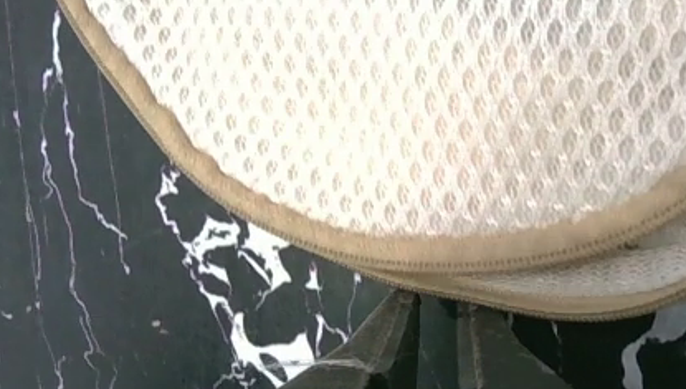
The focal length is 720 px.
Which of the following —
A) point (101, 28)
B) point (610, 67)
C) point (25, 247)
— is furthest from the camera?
point (25, 247)

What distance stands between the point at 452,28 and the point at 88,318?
165mm

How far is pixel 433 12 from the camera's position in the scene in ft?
0.36

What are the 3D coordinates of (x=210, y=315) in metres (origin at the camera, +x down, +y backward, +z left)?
(0.032, -0.199, 0.034)

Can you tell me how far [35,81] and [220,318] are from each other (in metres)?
0.09

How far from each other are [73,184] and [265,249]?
0.238 feet

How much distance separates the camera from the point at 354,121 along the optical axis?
12.3cm

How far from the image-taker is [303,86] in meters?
0.13

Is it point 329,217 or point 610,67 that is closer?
point 610,67

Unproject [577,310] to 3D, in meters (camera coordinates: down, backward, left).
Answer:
(0.019, -0.110, -0.038)

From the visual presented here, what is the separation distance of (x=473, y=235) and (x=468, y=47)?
31 mm

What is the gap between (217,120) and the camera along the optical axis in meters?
0.14

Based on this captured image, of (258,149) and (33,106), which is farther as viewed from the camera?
(33,106)

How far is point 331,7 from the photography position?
0.12 metres

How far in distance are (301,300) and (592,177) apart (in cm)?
9.4

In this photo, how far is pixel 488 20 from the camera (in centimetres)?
10.6

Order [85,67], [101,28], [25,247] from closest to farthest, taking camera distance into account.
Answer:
[101,28] < [85,67] < [25,247]

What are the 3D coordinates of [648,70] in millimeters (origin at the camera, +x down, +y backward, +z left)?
(-17, -95, -42)

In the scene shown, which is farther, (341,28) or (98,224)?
(98,224)

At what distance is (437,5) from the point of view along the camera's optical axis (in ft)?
0.36

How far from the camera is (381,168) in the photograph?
12.3cm

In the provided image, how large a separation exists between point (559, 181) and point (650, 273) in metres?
0.02

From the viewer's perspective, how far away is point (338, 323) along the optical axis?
17.4 cm
